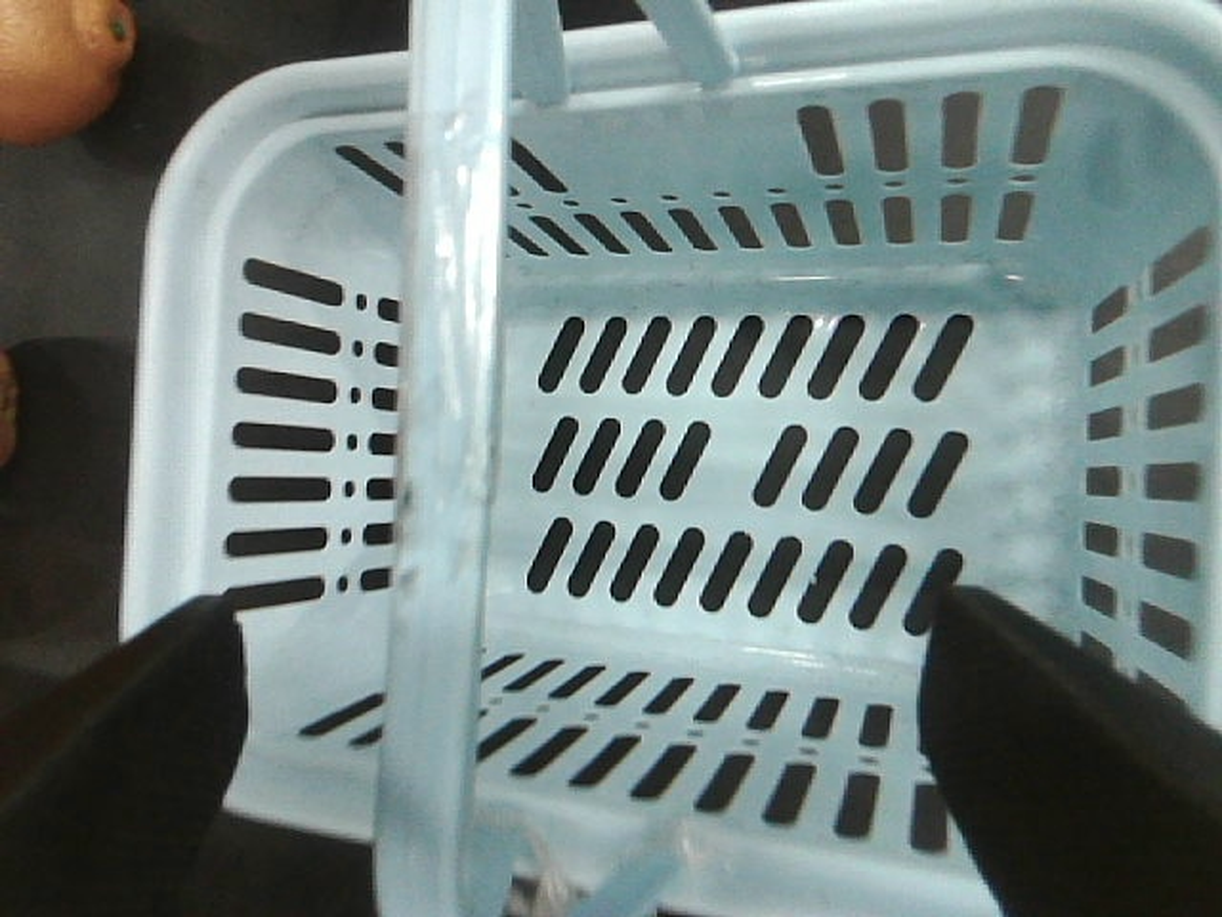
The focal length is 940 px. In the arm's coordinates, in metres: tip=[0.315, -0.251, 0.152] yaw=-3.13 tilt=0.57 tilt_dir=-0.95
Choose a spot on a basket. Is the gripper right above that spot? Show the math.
Basket: pixel (846, 333)
Where the gripper would land: (796, 558)
Offset right in the picture ≈ 0.018 m
Offset up in the picture ≈ 0.080 m
Picture right, in the arm's axes = (cos(yaw), sin(yaw)) = (cos(-3.13), sin(-3.13)) = (-1.000, -0.012)
Picture up, in the arm's axes = (-sin(yaw), cos(yaw)) = (0.012, -1.000)
Move = offset right × picture right + offset up × picture up = 0.018 × (-1.000, -0.012) + 0.080 × (0.012, -1.000) = (-0.017, -0.080) m
Target = tip + move = (0.315, -0.251) + (-0.017, -0.080) = (0.298, -0.331) m
Length of the move = √((-0.017)² + (-0.080)²) = 0.082 m
Lined up (within 0.02 m)? 0.082 ≥ 0.02, so no
